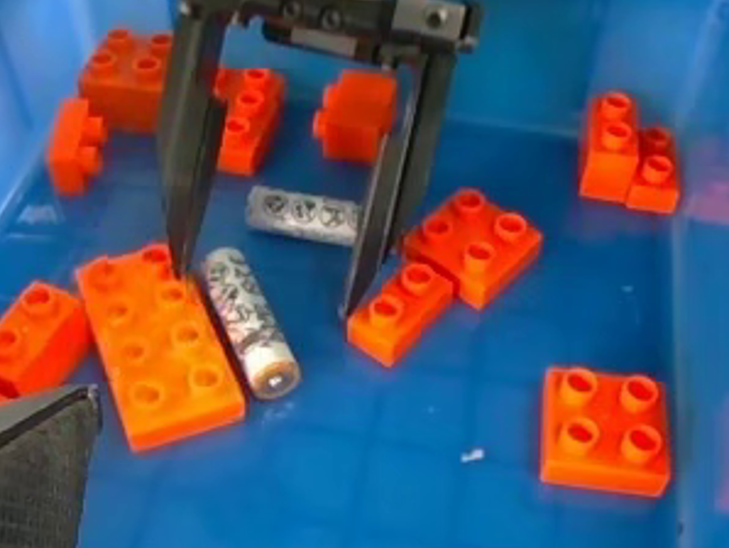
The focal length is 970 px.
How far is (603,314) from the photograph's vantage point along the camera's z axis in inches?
10.80

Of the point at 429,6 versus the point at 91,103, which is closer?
the point at 429,6

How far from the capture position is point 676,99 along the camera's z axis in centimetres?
31.2

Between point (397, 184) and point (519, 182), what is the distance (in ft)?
0.223

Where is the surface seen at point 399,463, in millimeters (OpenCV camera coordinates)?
(9, 48, 240)

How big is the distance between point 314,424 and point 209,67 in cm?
9.6

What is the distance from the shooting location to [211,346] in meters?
0.249

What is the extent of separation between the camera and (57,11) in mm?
320

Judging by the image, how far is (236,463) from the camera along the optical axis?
0.238 metres

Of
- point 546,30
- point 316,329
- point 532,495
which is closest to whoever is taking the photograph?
point 532,495

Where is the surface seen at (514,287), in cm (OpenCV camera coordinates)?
(4.3, 0.4, 28.0)

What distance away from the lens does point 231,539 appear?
0.733 ft

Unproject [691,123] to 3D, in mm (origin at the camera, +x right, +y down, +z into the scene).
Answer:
(101, -46, 306)

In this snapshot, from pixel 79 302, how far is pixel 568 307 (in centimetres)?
13.5

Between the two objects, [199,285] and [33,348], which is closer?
[33,348]

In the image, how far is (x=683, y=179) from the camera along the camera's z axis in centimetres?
29.6

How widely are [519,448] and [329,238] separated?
0.277 ft

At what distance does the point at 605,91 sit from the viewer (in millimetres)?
315

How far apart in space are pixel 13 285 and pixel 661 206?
0.195m

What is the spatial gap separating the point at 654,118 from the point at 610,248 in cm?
5.3

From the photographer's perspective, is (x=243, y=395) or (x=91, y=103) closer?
(x=243, y=395)

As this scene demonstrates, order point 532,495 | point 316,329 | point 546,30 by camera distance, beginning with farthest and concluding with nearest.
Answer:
point 546,30, point 316,329, point 532,495

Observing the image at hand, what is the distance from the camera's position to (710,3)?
294mm
